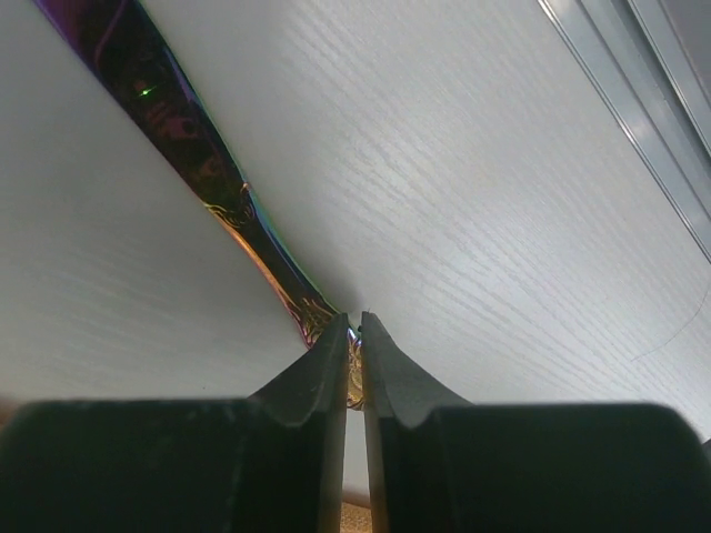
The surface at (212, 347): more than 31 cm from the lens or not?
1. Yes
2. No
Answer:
2. No
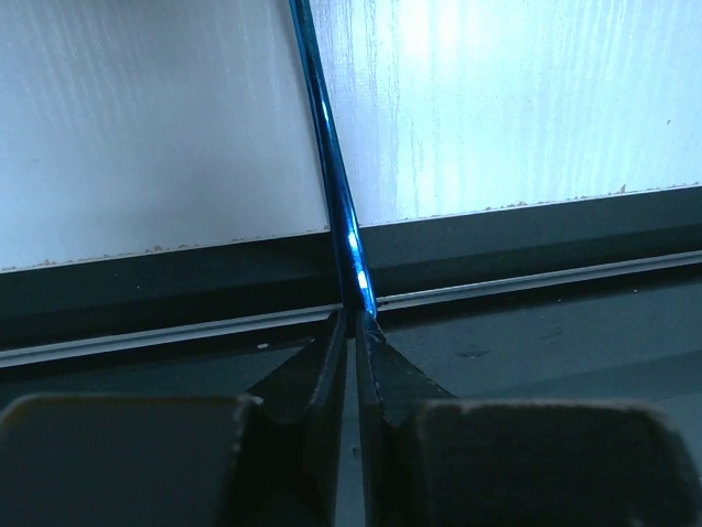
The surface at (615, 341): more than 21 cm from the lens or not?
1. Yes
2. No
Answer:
2. No
